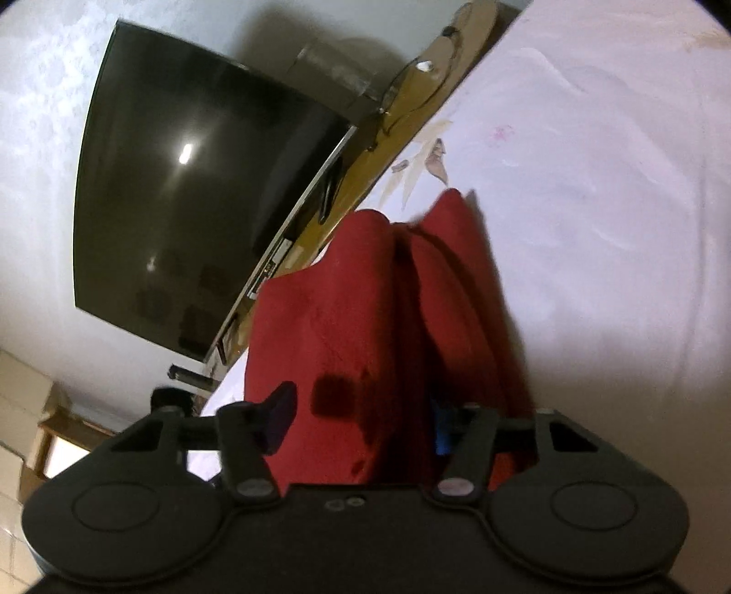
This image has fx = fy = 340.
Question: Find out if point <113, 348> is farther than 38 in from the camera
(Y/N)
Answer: Y

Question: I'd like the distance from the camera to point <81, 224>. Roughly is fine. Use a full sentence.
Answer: The z-distance from the camera to point <81, 224> is 33 in.

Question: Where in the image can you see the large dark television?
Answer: <192, 205>

